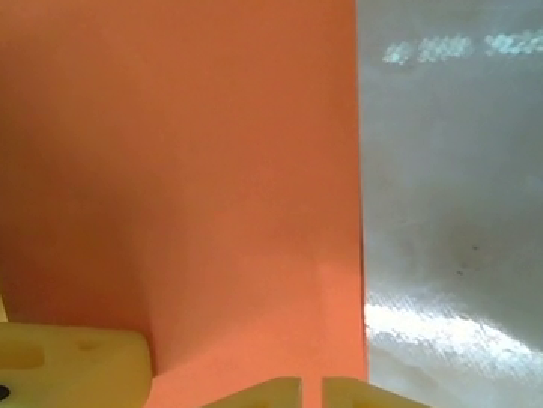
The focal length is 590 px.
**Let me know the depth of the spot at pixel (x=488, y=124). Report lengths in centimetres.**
8.9

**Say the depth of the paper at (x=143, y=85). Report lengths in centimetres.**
11.1

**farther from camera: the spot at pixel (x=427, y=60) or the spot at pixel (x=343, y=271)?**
spot at pixel (x=343, y=271)

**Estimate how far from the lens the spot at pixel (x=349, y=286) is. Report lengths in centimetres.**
11.4

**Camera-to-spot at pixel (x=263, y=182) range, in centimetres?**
11.2

